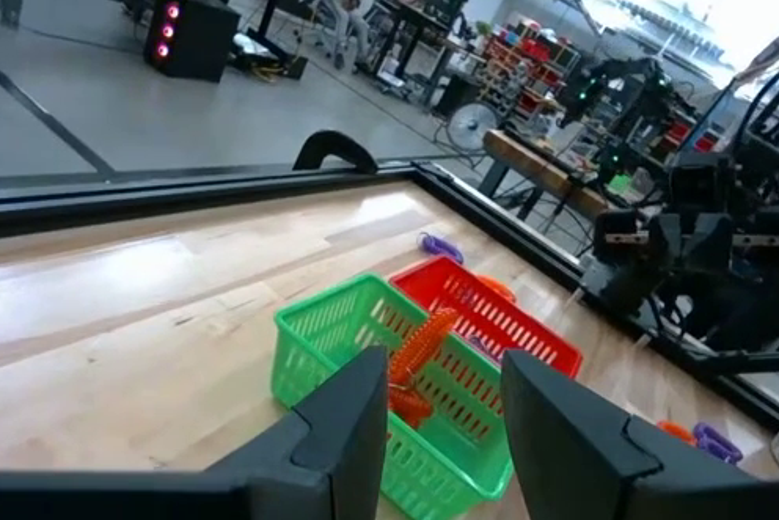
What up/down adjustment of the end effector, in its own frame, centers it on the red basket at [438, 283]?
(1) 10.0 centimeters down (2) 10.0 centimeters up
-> (1) 10.0 centimeters down
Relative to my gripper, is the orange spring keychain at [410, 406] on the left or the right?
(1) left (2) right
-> (1) left
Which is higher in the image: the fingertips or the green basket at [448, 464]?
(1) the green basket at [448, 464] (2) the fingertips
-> (2) the fingertips
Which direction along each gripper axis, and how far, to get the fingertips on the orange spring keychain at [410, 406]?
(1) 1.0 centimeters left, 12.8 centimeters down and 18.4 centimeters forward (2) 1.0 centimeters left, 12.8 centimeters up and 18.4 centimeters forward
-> (1) 1.0 centimeters left, 12.8 centimeters down and 18.4 centimeters forward
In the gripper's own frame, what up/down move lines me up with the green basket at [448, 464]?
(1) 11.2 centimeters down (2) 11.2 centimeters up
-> (1) 11.2 centimeters down
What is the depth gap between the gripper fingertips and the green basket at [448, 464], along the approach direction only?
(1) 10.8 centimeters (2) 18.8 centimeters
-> (1) 10.8 centimeters
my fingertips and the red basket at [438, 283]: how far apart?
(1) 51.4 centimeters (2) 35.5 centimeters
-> (2) 35.5 centimeters
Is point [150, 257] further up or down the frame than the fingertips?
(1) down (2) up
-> (2) up
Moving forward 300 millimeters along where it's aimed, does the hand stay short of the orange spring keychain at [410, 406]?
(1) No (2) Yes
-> (1) No
